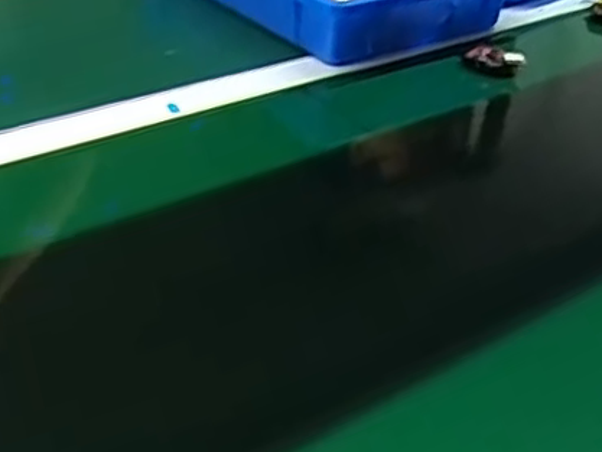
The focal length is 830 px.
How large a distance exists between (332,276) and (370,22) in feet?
2.752

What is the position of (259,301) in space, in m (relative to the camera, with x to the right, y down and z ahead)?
(-0.078, 0.139, 1.534)

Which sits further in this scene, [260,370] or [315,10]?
[260,370]

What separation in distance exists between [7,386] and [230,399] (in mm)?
404

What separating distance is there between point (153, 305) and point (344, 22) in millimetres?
934

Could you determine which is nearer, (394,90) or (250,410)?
(394,90)

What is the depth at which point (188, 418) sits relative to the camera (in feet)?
5.044

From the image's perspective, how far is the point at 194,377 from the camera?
5.066ft

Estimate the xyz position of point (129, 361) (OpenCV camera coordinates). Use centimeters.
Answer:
(-31.9, 25.2, 153.1)

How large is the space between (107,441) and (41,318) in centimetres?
25.6

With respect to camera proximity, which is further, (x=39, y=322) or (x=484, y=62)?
(x=39, y=322)

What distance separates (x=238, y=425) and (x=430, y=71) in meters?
0.974

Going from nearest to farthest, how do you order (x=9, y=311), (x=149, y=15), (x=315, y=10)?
(x=315, y=10) < (x=149, y=15) < (x=9, y=311)

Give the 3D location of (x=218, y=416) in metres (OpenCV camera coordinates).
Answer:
(-0.153, 0.353, 1.543)

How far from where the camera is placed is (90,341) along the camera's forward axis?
151.0 cm

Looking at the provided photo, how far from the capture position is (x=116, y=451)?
1513 mm

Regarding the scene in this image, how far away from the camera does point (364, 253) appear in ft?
4.948

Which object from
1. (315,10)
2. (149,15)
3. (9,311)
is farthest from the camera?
(9,311)

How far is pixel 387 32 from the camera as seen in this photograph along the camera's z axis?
74.0 cm

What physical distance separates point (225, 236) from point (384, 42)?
32.17 inches

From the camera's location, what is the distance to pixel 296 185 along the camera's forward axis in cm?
149.6

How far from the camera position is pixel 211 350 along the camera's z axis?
1.536m

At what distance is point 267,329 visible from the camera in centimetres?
152.8
